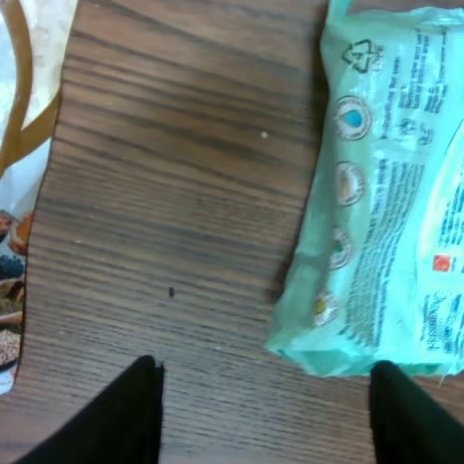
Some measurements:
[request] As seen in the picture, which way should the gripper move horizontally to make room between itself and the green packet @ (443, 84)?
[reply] left
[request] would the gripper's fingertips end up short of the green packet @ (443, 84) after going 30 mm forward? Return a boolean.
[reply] true
